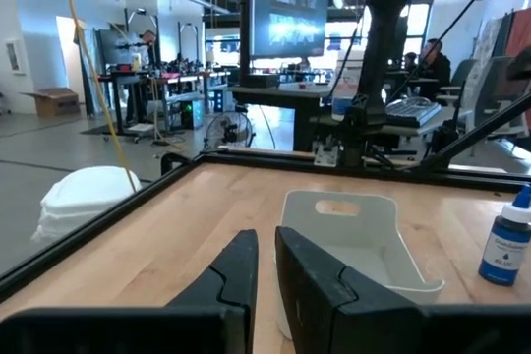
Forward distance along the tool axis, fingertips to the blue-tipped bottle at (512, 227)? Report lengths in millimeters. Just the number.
214

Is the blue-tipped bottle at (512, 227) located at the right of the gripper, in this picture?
yep

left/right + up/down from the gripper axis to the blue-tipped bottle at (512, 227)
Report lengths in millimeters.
296 right / 112 down

